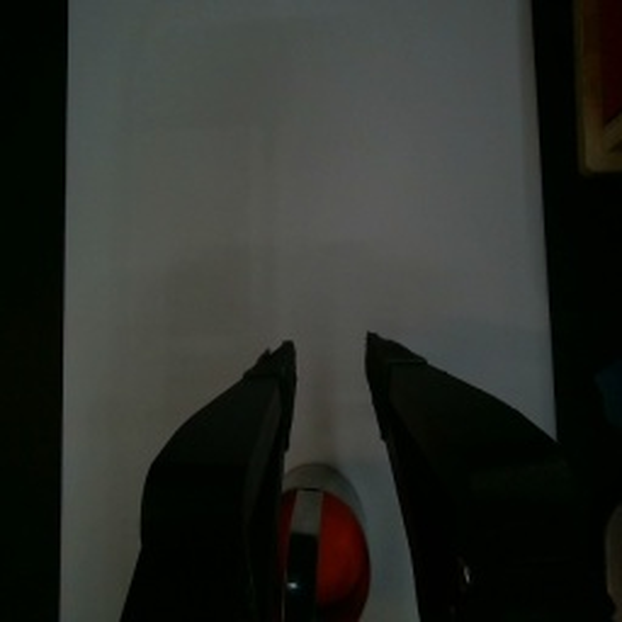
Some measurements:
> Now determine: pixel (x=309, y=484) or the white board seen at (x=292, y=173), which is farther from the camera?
The white board seen at (x=292, y=173)
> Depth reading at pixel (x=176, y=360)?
~0.218 m
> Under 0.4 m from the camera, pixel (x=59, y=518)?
Yes
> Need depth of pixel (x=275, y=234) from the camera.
~0.218 m
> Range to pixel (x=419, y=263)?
~0.211 m
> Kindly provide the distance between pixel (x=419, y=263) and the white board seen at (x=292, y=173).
~0.081 m
